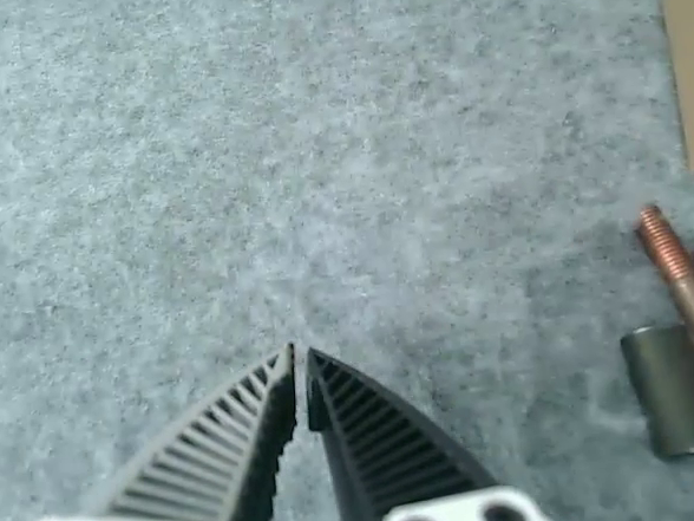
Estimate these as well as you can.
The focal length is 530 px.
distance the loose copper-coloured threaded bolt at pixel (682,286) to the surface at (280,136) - 5.6 inches
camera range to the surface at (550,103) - 7.4 inches
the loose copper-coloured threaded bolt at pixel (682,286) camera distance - 5.9 inches
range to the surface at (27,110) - 9.0 inches
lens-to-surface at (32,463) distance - 6.9 inches
